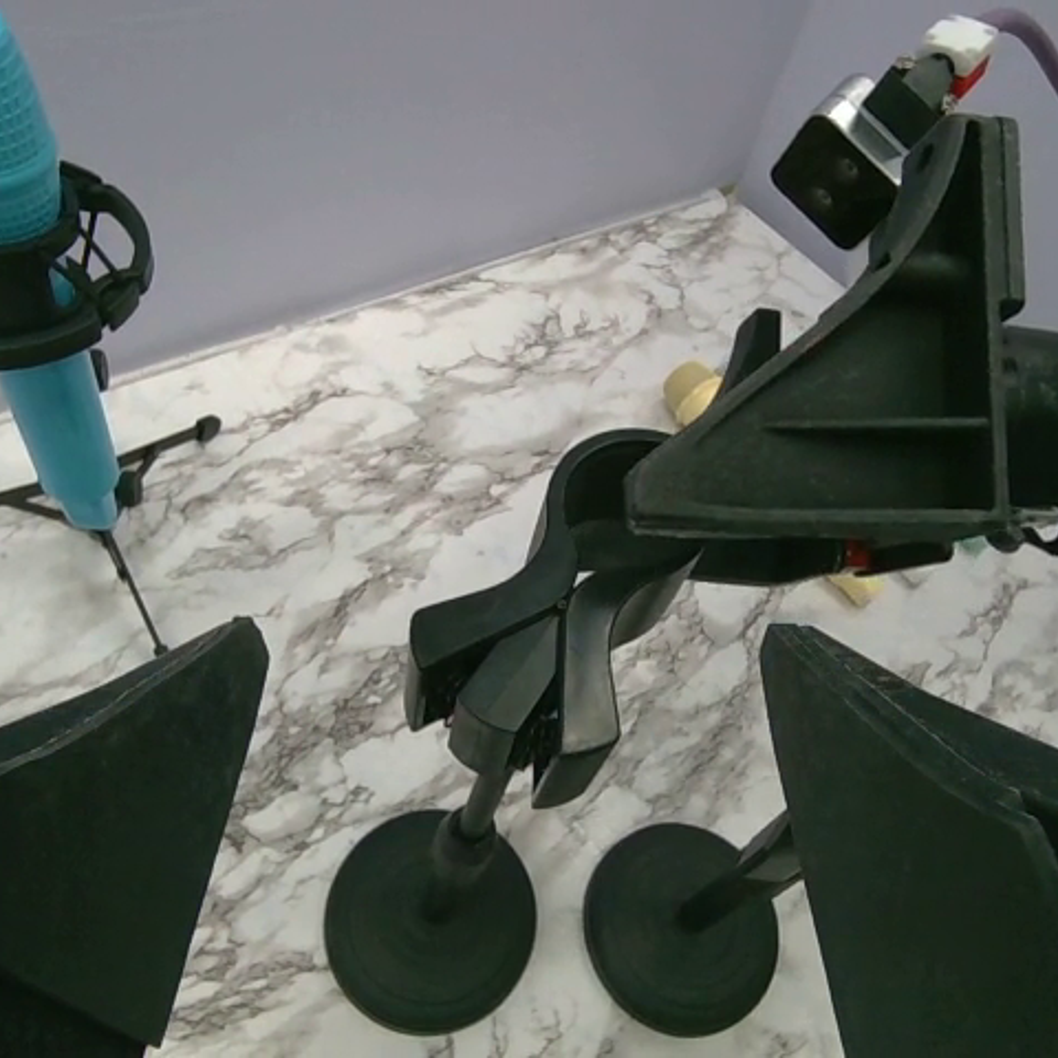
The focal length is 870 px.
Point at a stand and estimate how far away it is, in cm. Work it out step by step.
Pixel: (677, 915)
Edges: (587, 938), (774, 922)
Size in the image = √((774 − 587)² + (938 − 922)²) = 188 px
Physical size ≈ 10.6 cm
Distance from the camera = focal length × physical size ÷ size in the image = 870 × 10.6 ÷ 188 = 49.1 cm
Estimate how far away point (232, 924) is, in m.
0.43
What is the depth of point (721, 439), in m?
0.20
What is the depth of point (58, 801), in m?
0.09
